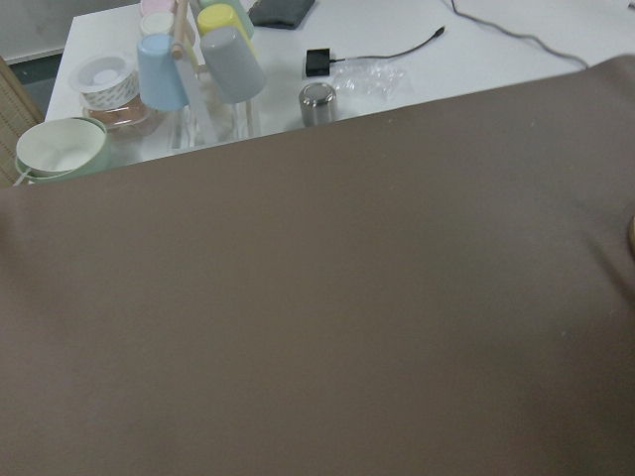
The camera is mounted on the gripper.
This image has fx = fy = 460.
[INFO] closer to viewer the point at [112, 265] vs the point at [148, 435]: the point at [148, 435]
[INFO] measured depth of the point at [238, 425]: 36.2 cm
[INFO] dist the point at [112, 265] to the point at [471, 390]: 36.2 cm
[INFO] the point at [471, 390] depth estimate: 36.3 cm
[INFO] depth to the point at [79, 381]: 39.4 cm
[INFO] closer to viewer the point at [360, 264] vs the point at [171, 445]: the point at [171, 445]
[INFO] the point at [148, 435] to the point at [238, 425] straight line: 7.3 cm
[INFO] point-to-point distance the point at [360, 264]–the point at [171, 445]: 22.4 cm
